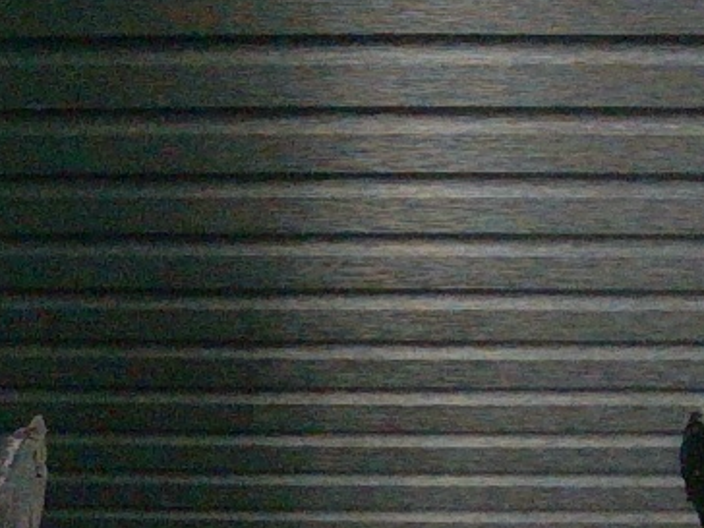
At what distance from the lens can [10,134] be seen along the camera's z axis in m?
0.248

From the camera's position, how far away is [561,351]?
0.994 ft

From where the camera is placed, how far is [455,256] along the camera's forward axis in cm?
28.0

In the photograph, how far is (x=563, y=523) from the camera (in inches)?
13.67

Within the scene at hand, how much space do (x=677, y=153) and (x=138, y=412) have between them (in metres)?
0.218

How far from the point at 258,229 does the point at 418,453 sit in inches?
4.78

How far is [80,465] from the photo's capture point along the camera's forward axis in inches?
12.41

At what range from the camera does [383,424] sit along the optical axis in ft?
1.034

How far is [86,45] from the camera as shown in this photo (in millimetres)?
236

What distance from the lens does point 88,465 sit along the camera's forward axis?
31.6 centimetres

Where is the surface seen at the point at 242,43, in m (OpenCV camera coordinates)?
(-0.034, -0.068, 0.239)

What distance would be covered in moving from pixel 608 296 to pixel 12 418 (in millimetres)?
235

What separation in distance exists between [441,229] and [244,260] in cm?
7.0

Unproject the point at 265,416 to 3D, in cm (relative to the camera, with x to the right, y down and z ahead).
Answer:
(-3.5, 6.2, 31.1)

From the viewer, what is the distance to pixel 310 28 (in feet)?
0.772

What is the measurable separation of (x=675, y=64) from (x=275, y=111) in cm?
12.5

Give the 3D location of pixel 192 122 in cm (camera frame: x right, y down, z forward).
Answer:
(-5.2, -4.6, 25.0)

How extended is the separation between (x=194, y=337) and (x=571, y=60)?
0.533 feet
